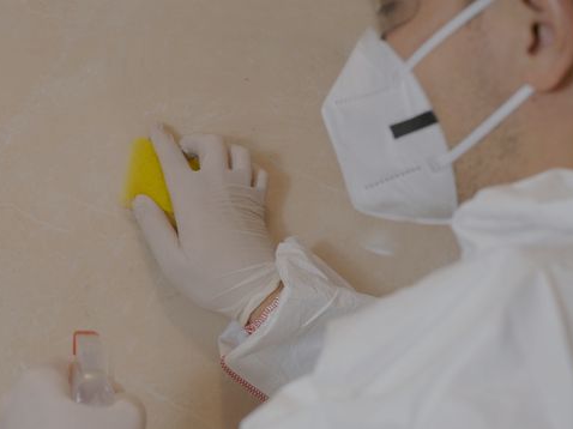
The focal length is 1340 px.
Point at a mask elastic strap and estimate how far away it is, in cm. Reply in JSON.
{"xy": [483, 128], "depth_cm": 92.7}
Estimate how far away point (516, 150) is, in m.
0.916
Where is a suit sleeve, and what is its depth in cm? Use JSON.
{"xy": [290, 322], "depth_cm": 107.9}
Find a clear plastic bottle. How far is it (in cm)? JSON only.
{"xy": [91, 370], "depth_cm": 101.5}
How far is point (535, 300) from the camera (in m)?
0.809
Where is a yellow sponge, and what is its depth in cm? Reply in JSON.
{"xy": [149, 177], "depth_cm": 112.2}
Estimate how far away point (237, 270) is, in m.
1.108
